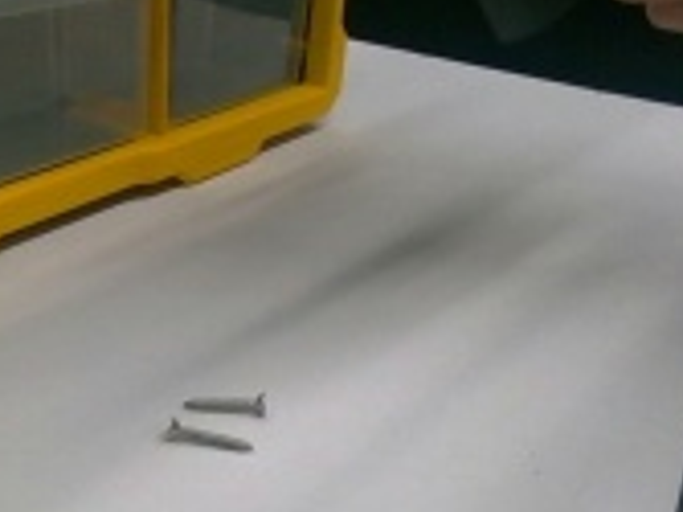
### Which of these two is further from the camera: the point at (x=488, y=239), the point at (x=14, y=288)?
point at (x=488, y=239)

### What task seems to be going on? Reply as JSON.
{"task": "picking up small screws from a table, perhaps to put them away"}

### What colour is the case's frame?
The case's frame is yellow.

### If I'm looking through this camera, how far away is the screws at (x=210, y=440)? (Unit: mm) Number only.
250

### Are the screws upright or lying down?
Lying down

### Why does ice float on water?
Ice floats because it is less dense than liquid water.

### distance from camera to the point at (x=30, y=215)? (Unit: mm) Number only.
340

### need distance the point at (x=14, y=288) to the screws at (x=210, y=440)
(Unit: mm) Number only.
112

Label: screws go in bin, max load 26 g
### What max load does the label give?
26 g

